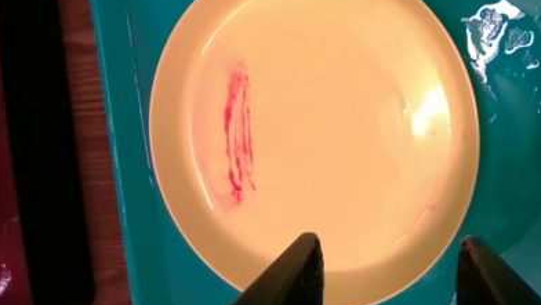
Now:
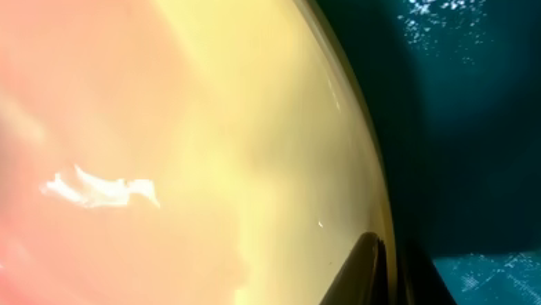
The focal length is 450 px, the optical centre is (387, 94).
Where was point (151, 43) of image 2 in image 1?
[320, 58]
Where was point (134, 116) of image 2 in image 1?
[306, 90]
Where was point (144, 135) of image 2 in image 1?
[309, 99]
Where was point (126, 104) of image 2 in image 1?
[303, 85]
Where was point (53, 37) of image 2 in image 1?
[275, 58]
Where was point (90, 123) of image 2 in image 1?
[283, 95]
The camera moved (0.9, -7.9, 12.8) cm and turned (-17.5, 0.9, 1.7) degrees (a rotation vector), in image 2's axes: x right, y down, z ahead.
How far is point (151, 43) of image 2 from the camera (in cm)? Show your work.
In image 1: (320, 58)
Lens distortion: small
With the camera's turn undone = (320, 58) rotated by (17.5, -0.9, -1.7) degrees = (304, -86)
Disparity in x = 304 - 151 = 153 px
Pixels from centre = 304 - 387 = -83 px
Depth = (focal length * move right - pixels from centre * move ahead) / disparity = (450 * 0.9 - (-83) * 12.8) / 153 = (405 - (-1062.4)) / 153 = 1467.4 / 153 = 9.6 cm
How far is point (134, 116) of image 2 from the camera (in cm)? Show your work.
In image 1: (306, 90)
Lens distortion: small
With the camera's turn undone = (306, 90) rotated by (17.5, -0.9, -1.7) degrees = (292, -50)
Disparity in y = -50 - 116 = -166 px
Pixels from centre = -50 - 94 = -144 px
Depth = (focal length * move down - pixels from centre * move ahead) / disparity = (450 * (-7.9) - (-144) * 12.8) / (-166) = (-3555 - (-1843.2)) / (-166) = -1711.8 / (-166) = 10.3 cm
